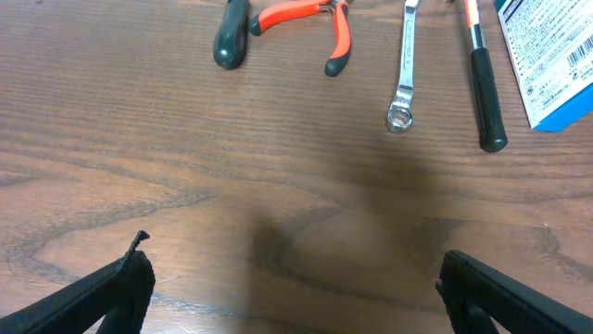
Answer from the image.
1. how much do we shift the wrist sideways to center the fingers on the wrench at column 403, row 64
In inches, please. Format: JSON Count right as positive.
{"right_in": 3.4}
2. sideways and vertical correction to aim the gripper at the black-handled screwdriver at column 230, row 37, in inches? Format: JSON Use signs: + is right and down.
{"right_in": -1.9, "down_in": -2.6}
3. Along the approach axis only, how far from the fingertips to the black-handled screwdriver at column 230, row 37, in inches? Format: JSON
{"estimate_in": 6.9}
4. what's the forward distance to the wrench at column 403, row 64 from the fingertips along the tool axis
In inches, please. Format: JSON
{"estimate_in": 7.2}
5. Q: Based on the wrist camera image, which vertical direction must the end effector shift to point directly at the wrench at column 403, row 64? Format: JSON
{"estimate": "up"}
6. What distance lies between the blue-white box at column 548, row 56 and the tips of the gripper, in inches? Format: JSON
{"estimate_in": 9.5}
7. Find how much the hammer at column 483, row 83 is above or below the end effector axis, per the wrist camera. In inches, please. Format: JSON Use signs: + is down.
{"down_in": -1.3}
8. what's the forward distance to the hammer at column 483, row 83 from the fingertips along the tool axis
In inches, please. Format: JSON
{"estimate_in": 6.2}
